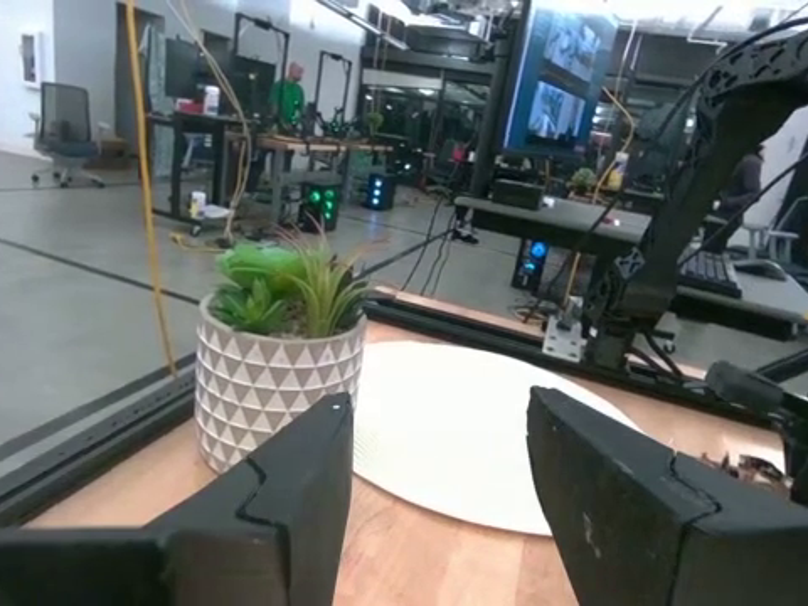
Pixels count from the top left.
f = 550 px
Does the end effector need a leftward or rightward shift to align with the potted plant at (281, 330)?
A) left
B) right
A

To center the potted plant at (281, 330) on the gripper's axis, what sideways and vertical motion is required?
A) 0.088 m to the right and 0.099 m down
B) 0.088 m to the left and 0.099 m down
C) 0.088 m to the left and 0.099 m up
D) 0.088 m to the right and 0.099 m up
B

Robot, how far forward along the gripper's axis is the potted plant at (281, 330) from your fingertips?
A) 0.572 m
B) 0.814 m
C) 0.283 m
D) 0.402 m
C

